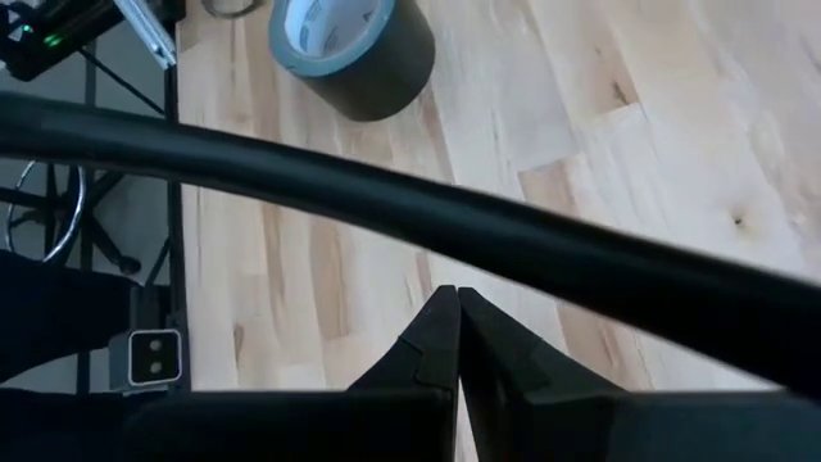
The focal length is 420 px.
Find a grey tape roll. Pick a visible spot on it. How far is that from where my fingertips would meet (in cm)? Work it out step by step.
Where the fingertips would meet: pixel (458, 302), depth ≈ 10.9 cm
Grey tape roll: pixel (353, 46), depth ≈ 26.9 cm
Ahead = object depth − fingertip depth = 26.9 − 10.9 = 16.0 cm
Right of the fingertips ≈ -5.3 cm
Down from the fingertips ≈ -13.9 cm
Distance = √(ahead² + right² + down²) = √(16.0² + (-5.3)² + (-13.9)²) = 21.8 cm
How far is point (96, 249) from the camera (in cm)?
152.5
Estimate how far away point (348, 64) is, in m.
0.27
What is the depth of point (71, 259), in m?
1.54
